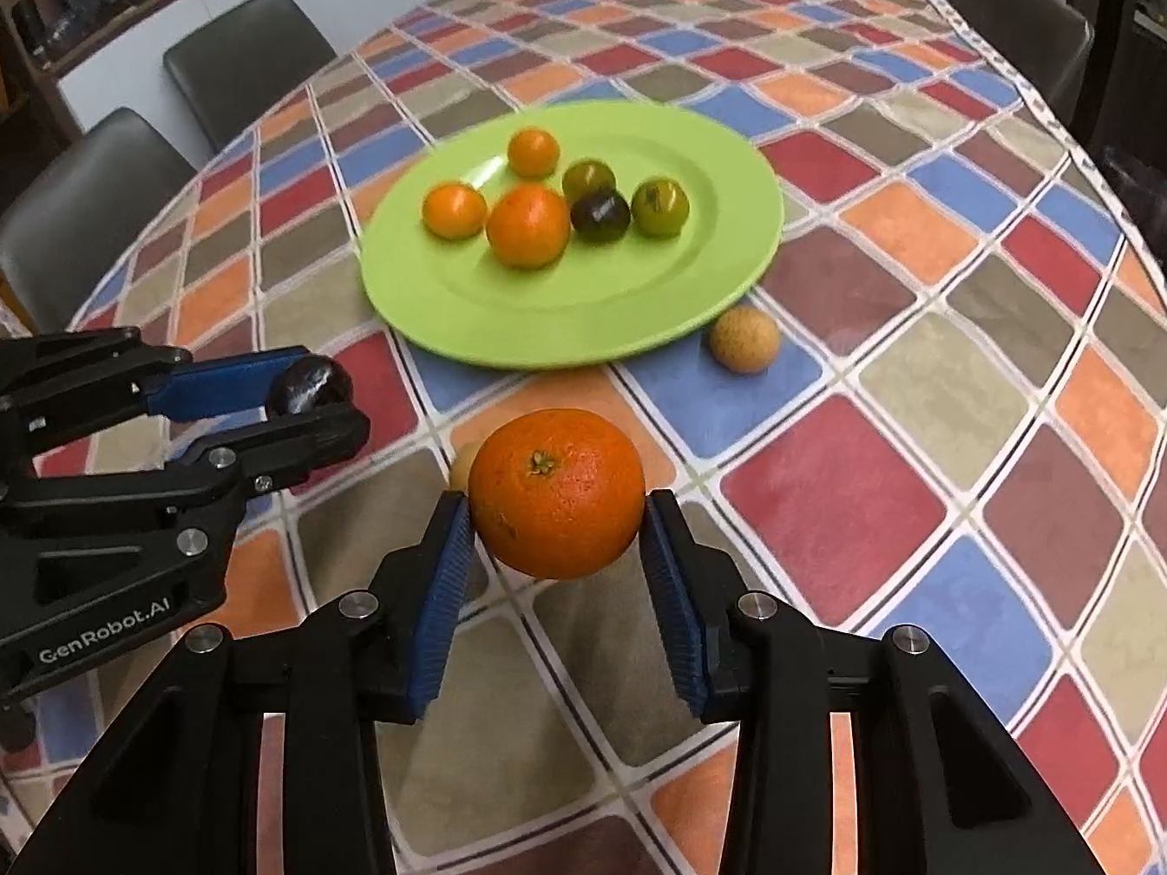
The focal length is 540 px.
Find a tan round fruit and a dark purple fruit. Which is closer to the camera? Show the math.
Tan round fruit: at (744, 339), depth ≈ 19.3 cm
Dark purple fruit: at (599, 214), depth ≈ 24.7 cm
Depths: 19.3 < 24.7
Closer: tan round fruit
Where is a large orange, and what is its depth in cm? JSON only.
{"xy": [555, 488], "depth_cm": 11.0}
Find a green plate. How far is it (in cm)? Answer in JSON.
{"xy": [627, 297], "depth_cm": 23.3}
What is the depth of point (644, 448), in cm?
19.4
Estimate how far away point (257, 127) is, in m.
0.53
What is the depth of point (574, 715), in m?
0.14
